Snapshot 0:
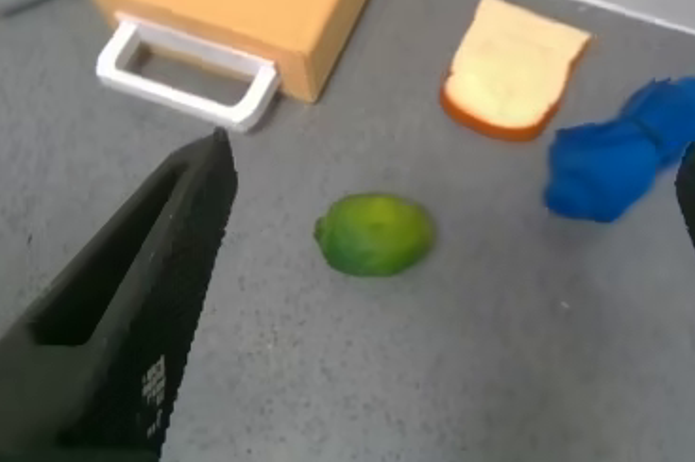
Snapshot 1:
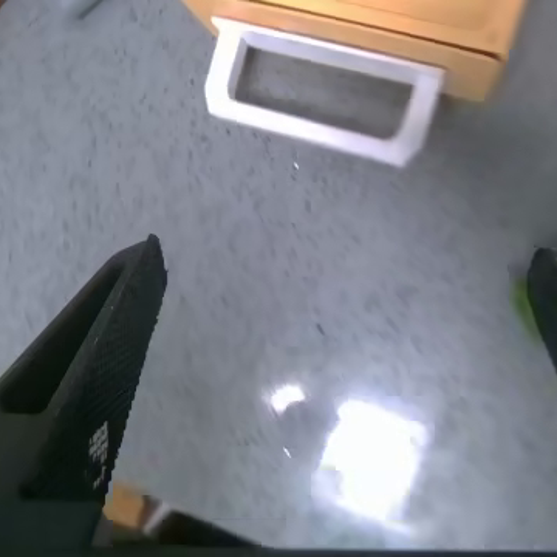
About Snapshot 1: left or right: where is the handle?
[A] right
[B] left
A

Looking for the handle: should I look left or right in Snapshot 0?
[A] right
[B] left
B

